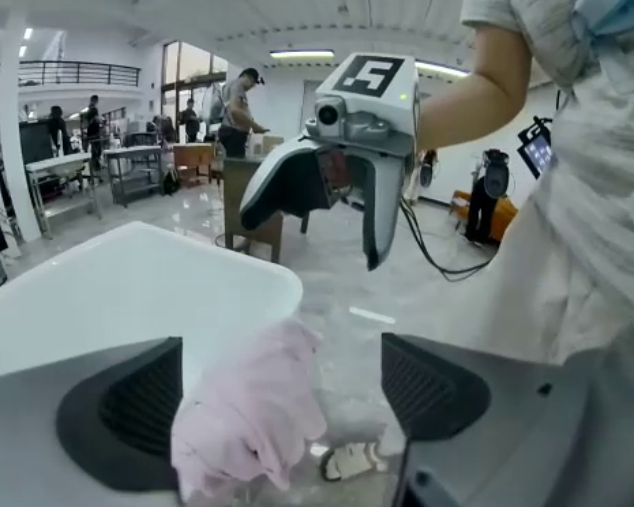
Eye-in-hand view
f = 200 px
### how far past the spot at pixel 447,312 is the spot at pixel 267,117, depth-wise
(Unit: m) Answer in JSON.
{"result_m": 3.32}

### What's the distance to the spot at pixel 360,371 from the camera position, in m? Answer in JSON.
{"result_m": 1.00}

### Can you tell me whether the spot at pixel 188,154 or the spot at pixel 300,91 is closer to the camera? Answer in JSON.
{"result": "spot at pixel 188,154"}

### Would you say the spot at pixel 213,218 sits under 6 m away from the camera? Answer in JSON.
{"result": true}

